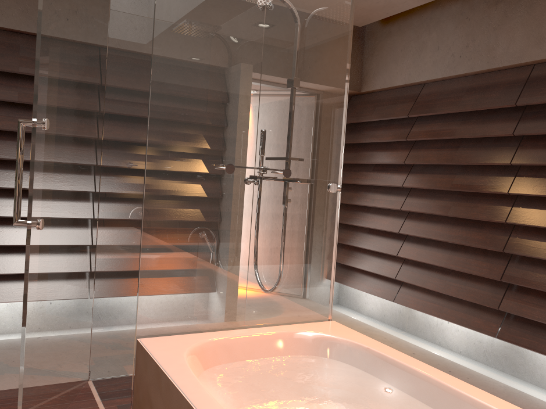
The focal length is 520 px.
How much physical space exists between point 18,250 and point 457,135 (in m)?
3.17

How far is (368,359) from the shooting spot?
1.99 meters

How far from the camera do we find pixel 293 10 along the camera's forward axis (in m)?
2.17

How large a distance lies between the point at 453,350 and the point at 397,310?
64cm

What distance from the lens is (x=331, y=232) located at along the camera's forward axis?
2.35m

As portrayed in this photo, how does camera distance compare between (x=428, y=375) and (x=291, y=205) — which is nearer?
(x=428, y=375)

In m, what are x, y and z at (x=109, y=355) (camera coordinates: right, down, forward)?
(-0.88, 0.81, 2.79)

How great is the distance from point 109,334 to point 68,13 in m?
1.63

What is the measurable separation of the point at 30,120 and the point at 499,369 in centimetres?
326

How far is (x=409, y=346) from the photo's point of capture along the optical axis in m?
3.69

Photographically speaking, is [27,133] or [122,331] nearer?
[122,331]

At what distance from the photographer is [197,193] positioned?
2.03 m

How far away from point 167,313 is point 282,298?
20.1 inches

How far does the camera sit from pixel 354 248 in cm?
481

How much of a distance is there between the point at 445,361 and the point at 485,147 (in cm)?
148

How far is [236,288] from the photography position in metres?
2.14

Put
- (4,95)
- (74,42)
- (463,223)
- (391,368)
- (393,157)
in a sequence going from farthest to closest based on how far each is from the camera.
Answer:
(393,157), (463,223), (4,95), (74,42), (391,368)

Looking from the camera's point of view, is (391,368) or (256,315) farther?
(256,315)

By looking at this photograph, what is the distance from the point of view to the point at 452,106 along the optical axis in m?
3.76

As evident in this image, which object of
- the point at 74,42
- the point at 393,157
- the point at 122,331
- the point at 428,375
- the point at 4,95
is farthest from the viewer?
the point at 393,157

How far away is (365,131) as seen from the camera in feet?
15.4

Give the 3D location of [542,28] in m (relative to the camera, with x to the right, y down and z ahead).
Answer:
(1.70, -1.11, 3.21)

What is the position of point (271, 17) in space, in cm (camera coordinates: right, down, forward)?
(-1, -77, 212)
